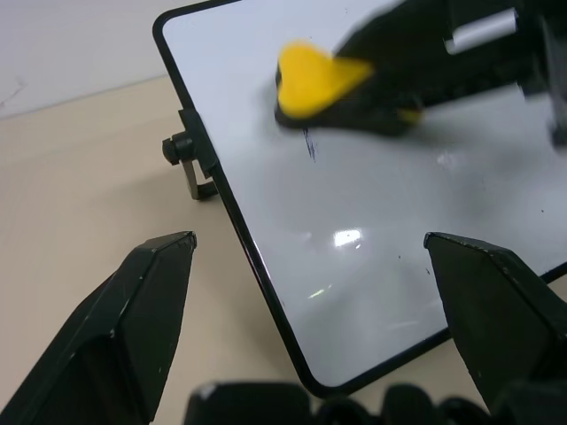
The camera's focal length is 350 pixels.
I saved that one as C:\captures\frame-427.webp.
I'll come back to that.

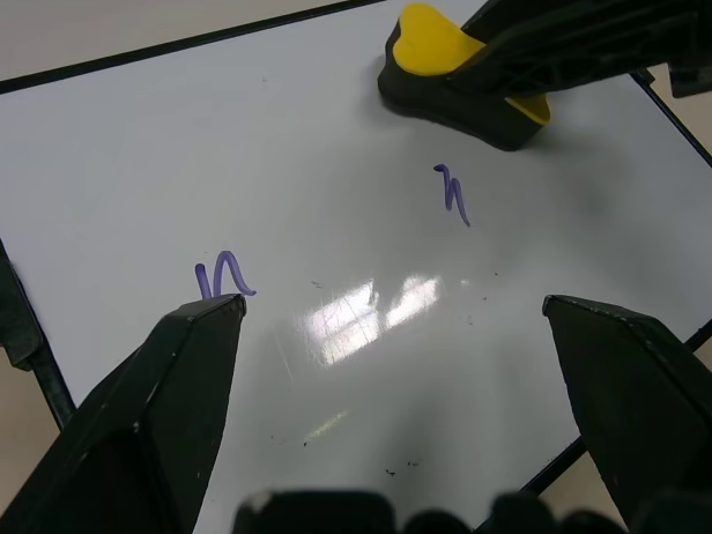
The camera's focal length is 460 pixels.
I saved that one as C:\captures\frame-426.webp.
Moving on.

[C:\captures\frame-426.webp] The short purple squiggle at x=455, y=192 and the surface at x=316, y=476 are 11.3 centimetres apart.
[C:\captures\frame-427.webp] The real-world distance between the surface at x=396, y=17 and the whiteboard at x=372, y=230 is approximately 8.6 centimetres.
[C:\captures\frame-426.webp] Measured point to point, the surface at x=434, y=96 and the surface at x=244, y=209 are 8.3 centimetres apart.
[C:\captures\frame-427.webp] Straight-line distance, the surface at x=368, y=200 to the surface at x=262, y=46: 9.8 centimetres.
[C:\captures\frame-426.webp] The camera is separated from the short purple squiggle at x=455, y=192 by 17.7 centimetres.
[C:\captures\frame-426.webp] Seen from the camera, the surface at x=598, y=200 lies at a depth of 19.2 centimetres.
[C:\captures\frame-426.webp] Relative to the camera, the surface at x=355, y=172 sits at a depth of 17.0 centimetres.
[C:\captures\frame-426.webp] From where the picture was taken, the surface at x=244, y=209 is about 15.4 centimetres away.
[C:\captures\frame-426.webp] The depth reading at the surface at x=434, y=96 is 17.3 centimetres.
